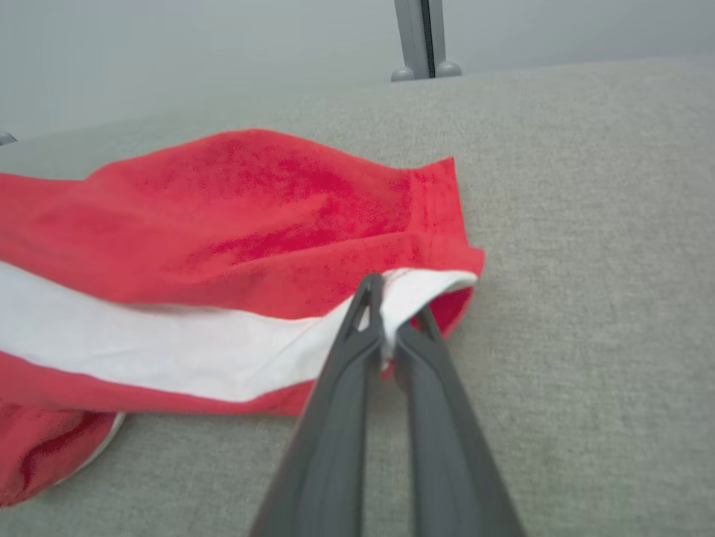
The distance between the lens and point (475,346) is 14.0 centimetres.
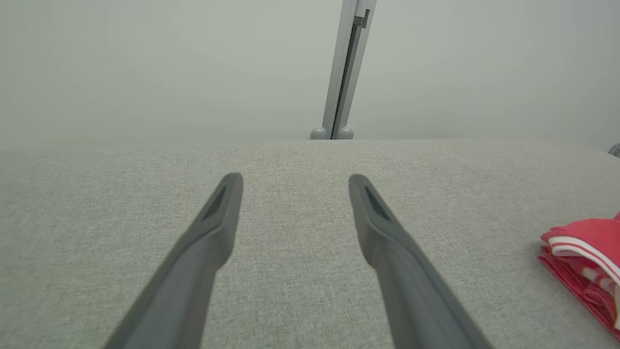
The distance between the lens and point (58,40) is 45.3 centimetres.
